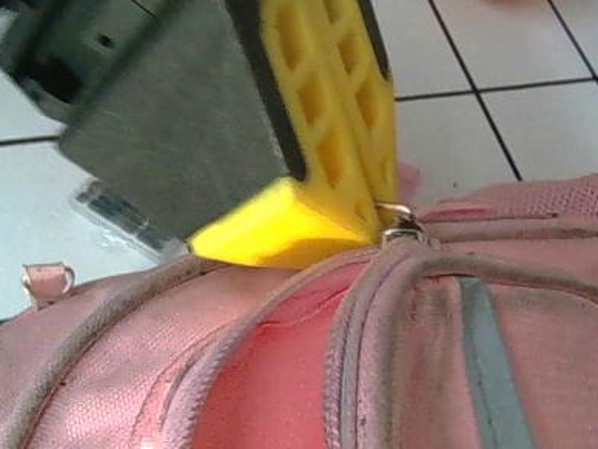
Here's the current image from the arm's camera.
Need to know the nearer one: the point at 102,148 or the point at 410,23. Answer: point at 102,148
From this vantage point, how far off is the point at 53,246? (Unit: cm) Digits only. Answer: 30.3
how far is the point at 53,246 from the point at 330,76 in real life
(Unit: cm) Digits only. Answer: 22.4
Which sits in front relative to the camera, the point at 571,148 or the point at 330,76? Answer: point at 330,76
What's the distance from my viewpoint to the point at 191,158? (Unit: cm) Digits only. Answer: 11.5
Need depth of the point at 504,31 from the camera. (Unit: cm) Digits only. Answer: 43.3
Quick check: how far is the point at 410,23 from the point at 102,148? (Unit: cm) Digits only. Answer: 34.1
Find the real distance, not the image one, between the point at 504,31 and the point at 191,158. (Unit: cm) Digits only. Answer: 38.0
